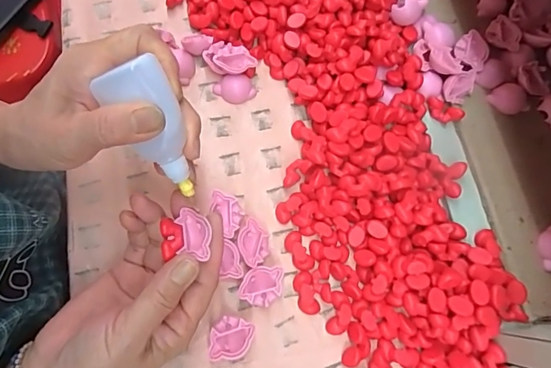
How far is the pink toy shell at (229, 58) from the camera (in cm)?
38.4
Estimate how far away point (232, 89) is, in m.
0.38
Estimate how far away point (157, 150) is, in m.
0.25
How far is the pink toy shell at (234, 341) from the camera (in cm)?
32.0
